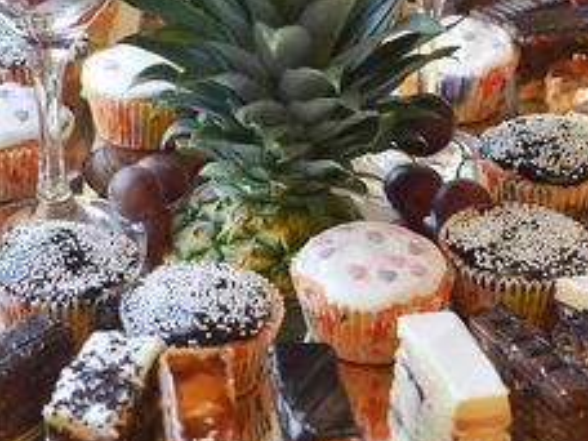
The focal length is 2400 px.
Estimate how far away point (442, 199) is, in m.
1.04
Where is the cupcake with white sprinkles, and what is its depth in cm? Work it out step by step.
Position in the image: (210, 313)
Endpoints: (130, 292), (279, 331)
Span in the image = √((279 - 130)² + (331 - 292)²) = 154 px
Real span ≈ 6.2 cm
Distance from the camera = focal length × real span / span in the image = 2400 × 6.2 / 154 = 96.6 cm
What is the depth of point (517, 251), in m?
0.99
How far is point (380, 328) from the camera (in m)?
0.97
